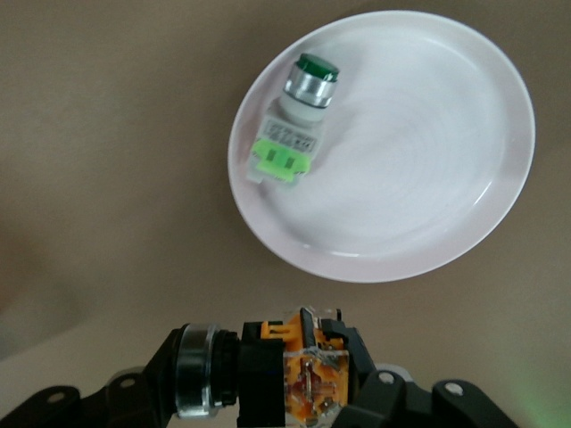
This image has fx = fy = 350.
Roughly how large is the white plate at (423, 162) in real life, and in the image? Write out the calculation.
Actual span ≈ 18.1 cm
Opposite edges: (233, 195), (529, 97)
Span in pixels = √((529 − 233)² + (195 − 97)²) = 312 px
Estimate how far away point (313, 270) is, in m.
0.269
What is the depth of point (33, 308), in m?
0.363
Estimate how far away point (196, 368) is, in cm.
12.2
